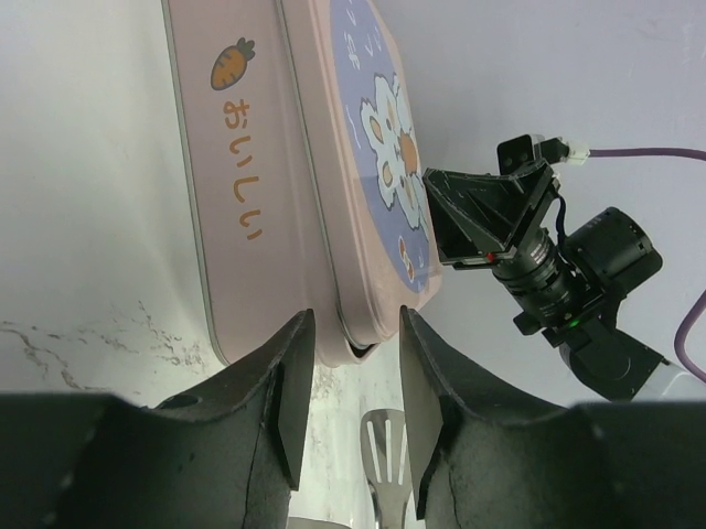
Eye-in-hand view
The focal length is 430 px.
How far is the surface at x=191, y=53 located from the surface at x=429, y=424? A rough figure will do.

~16 centimeters

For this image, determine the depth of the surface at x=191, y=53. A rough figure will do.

~17 centimeters

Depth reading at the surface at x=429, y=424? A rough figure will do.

~8 centimeters

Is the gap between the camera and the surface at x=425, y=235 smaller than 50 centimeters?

yep

